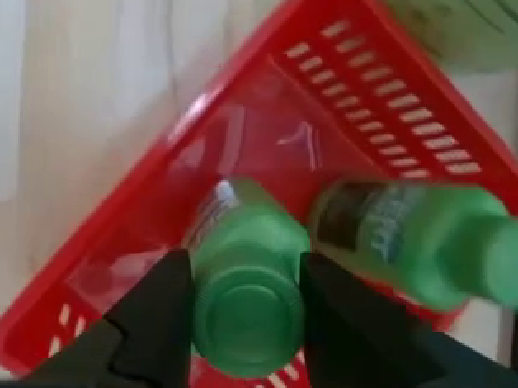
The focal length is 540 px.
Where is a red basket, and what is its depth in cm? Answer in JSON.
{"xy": [329, 104], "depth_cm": 21.5}
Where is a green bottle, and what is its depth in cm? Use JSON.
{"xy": [428, 236], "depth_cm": 14.2}
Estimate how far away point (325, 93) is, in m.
0.211
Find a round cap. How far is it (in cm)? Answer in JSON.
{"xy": [248, 304], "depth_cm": 9.3}
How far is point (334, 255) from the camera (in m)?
0.189
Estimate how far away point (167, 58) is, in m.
0.207
